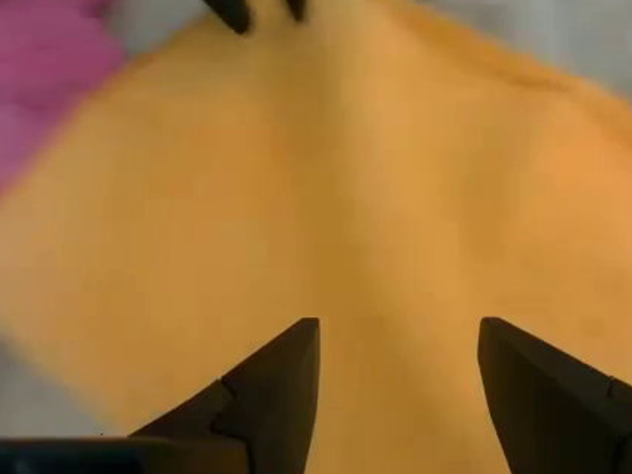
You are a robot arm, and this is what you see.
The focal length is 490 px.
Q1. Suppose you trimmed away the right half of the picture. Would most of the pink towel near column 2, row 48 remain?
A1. yes

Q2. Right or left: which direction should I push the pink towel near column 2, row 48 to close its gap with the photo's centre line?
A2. right

